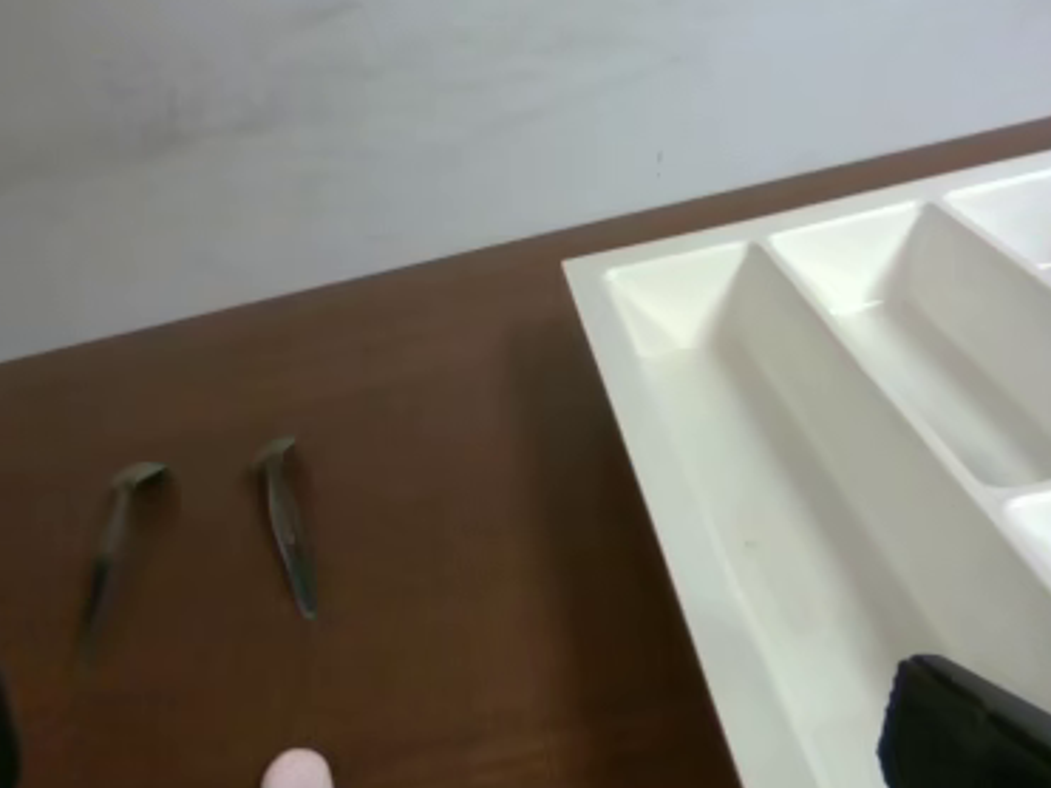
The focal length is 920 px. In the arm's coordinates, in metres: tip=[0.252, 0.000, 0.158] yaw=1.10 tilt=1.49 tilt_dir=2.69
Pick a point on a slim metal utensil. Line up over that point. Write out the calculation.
Slim metal utensil: at (279, 500)
Going straight down, the gripper lands: below the image
Gap right in the image ≈ -0.121 m
Gap up in the image ≈ 0.275 m
Image right, in the arm's axes = (cos(yaw), sin(yaw)) = (cos(1.10), sin(1.10)) = (0.454, 0.891)
Image up, in the arm's axes = (-sin(yaw), cos(yaw)) = (-0.891, 0.454)
Move = gap right × image right + gap up × image up = -0.121 × (0.454, 0.891) + 0.275 × (-0.891, 0.454) = (-0.300, 0.017) m
Target = tip + move = (0.252, 0.000) + (-0.300, 0.017) = (-0.048, 0.017) m
Distance to move = √((-0.300)² + 0.017²) = 0.300 m
Lined up before moving (within 0.02 m)? 0.300 ≥ 0.02, so no
